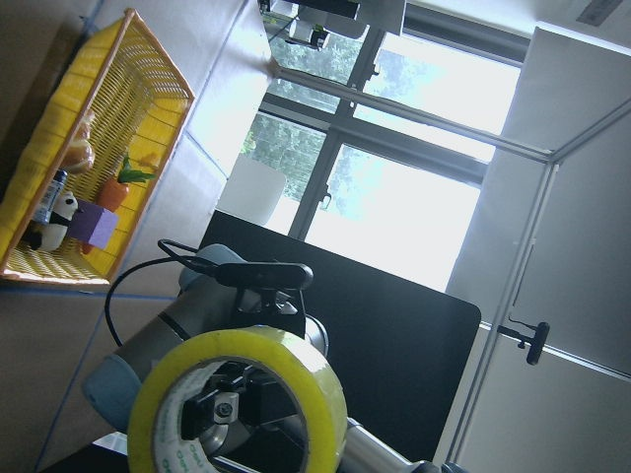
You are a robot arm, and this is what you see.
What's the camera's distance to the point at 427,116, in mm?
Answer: 1425
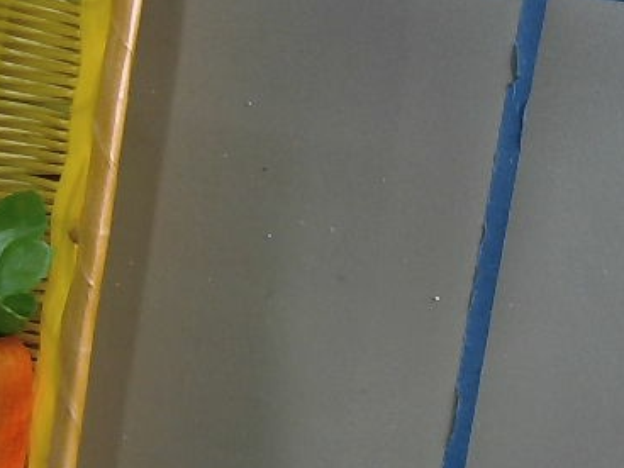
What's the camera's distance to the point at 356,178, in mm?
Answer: 335
